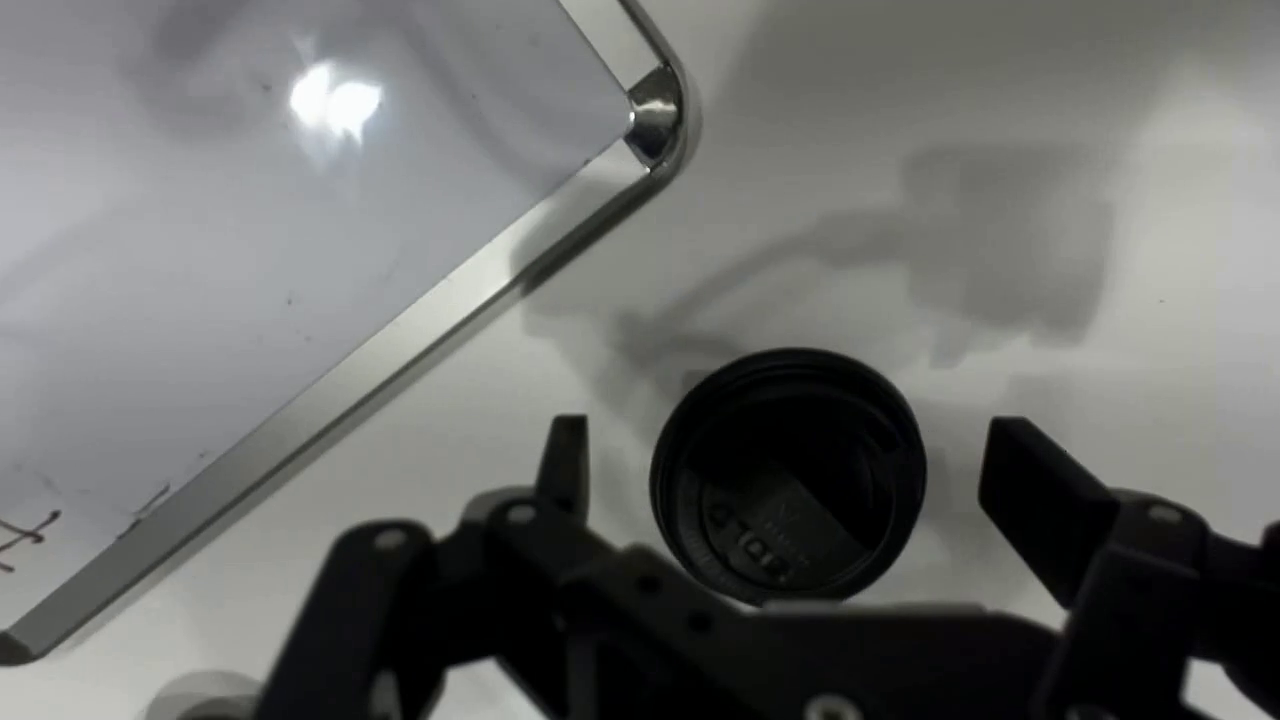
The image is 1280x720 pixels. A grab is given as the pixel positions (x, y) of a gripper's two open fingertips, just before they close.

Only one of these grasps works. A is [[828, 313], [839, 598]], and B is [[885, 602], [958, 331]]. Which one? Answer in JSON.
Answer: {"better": "A", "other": "slips"}

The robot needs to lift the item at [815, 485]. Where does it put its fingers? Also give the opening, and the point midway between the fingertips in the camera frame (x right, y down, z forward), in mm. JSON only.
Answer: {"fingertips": [[642, 526], [929, 403]], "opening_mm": 90, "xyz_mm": [40, 30, 213]}

